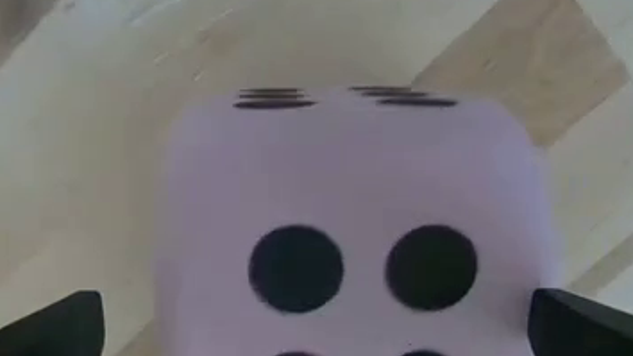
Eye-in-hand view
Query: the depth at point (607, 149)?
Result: Maybe 19.1 cm.
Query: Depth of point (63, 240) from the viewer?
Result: It's 17.8 cm away.
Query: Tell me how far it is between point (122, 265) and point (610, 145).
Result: Best guess: 16.1 cm.
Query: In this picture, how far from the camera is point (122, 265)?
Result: 18.2 cm from the camera.
